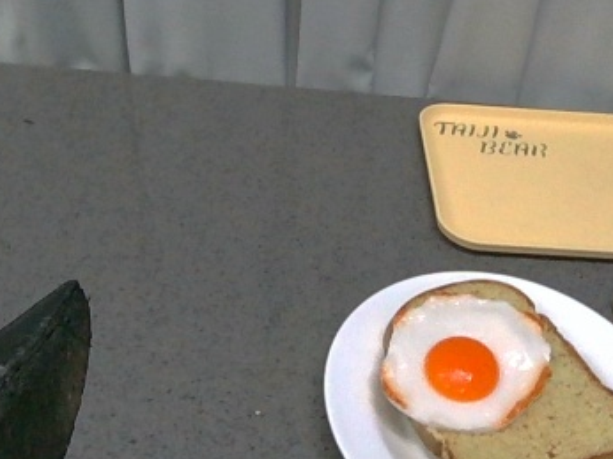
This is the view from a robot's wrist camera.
how far is it pixel [406, 298] to pixel [254, 105]
Options: 176.9 cm | 34.4 cm | 102.5 cm | 59.4 cm
34.4 cm
From where the camera stands, is pixel [525, 257] or pixel [254, 105] closer?
Options: pixel [254, 105] | pixel [525, 257]
pixel [525, 257]
What's the distance from my viewpoint to pixel [193, 367]?
Options: 44.5 cm | 63.8 cm | 31.0 cm
44.5 cm
